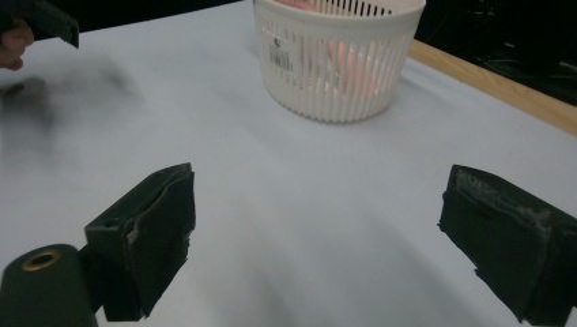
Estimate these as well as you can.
Looking at pixel 451,66 and pixel 377,64, the one further back is pixel 451,66.
Of the two, pixel 418,207 and pixel 170,138, the one nearest the camera is pixel 418,207.
A string stretched from pixel 66,134 to pixel 444,237 would measure 13.2 inches.
